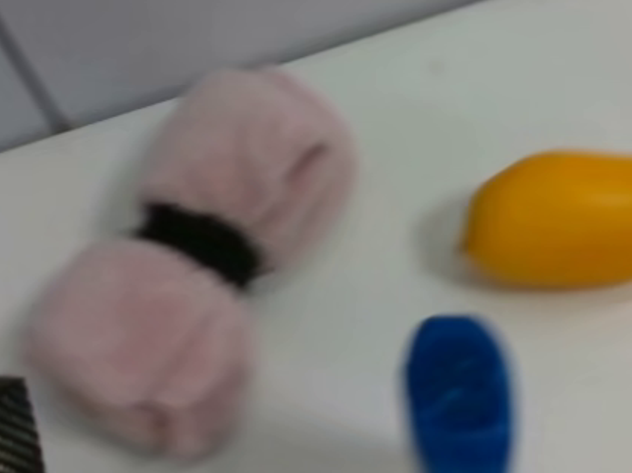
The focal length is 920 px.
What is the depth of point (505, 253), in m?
0.413
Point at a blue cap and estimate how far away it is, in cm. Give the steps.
Location: (456, 378)
Edges: (411, 423), (512, 412)
Apparent size = √((512 − 411)² + (423 − 412)²) = 102 px
True size ≈ 3.2 cm
Distance = focal length × true size / apparent size = 920 × 3.2 / 102 = 28.9 cm
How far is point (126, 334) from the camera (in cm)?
36.9
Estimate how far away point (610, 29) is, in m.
0.548
